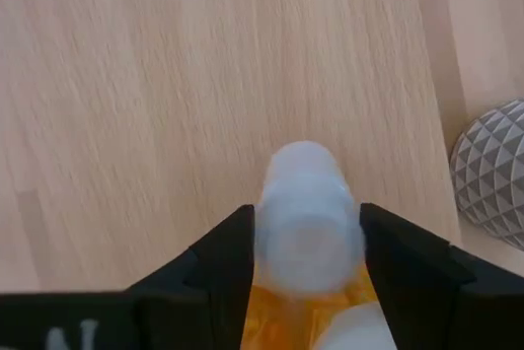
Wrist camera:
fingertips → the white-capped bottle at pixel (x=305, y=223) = 1.6 cm
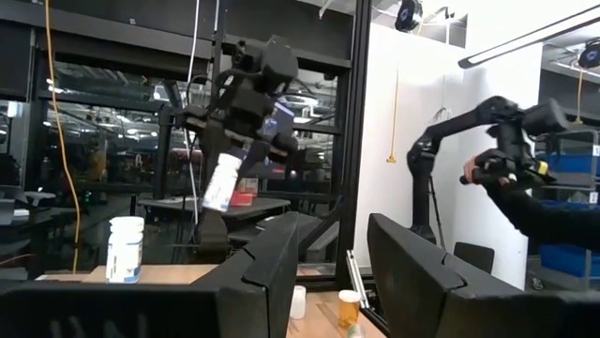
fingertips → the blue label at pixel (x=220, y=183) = 36.3 cm
